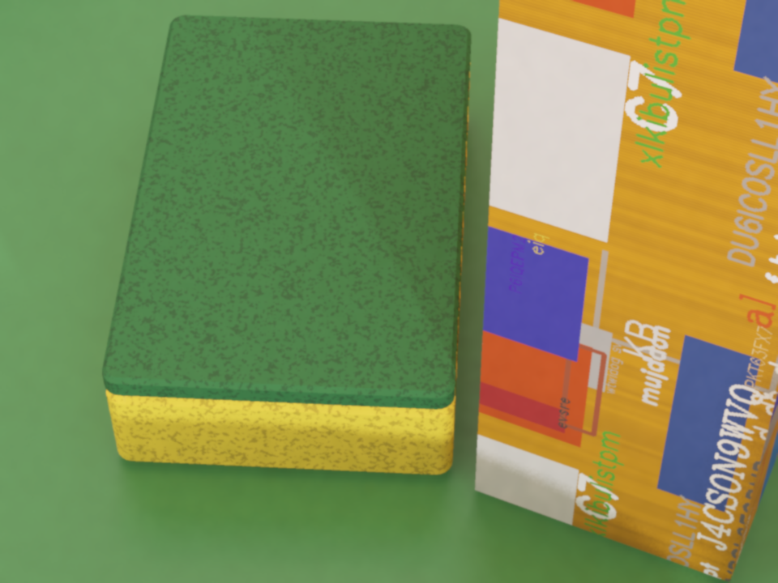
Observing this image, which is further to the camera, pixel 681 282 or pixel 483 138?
pixel 483 138

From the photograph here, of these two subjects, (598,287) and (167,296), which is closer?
(598,287)

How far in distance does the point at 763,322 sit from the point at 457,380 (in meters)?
0.111

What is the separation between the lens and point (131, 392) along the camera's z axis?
393mm

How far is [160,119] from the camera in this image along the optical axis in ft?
1.441

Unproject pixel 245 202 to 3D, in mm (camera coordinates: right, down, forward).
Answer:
(-32, -20, 422)

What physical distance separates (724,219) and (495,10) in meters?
0.204

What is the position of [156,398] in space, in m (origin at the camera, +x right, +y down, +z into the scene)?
(-0.049, 0.022, 0.396)

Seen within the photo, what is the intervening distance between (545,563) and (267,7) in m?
0.186

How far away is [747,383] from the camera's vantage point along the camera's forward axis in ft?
1.131

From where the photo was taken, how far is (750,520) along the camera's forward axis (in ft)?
1.297

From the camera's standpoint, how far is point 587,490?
1.283 ft

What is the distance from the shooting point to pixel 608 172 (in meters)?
0.320

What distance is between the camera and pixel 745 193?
310 millimetres

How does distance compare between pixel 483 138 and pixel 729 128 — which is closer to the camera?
pixel 729 128

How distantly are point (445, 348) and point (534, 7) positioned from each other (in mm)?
112

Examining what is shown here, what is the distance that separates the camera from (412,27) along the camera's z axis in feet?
1.505

